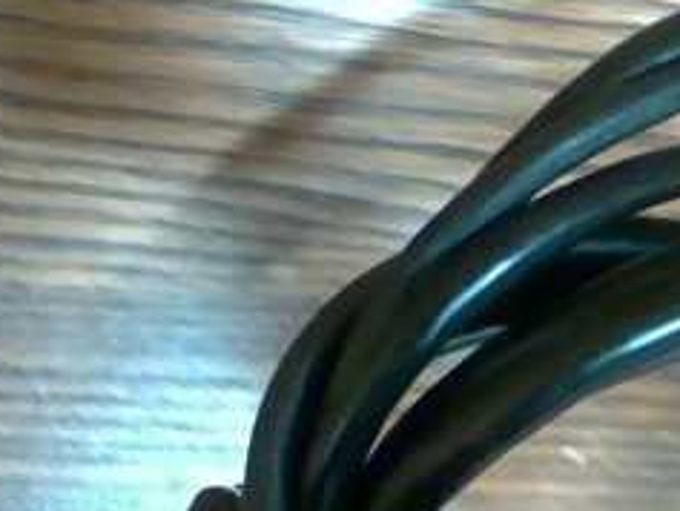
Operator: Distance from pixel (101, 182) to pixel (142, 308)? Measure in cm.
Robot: 2.0 centimetres.
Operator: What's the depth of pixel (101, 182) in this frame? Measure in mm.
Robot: 131 millimetres.
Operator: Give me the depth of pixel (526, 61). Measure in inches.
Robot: 5.3 inches.
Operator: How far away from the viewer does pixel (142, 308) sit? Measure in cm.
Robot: 13.8 centimetres.
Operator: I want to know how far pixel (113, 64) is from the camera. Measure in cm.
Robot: 12.5 centimetres.
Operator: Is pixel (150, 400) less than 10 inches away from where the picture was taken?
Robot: Yes.
